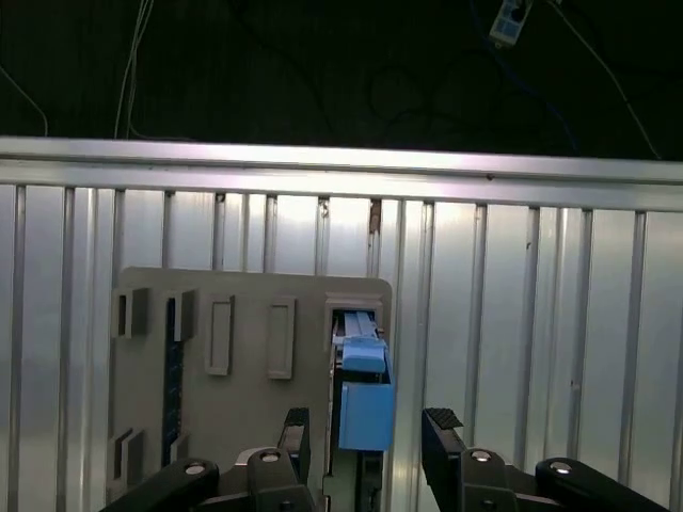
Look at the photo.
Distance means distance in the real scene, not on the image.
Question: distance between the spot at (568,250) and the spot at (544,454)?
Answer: roughly 15.9 centimetres

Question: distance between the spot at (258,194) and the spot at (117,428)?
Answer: roughly 21.3 centimetres

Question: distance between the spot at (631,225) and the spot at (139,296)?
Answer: roughly 37.2 centimetres

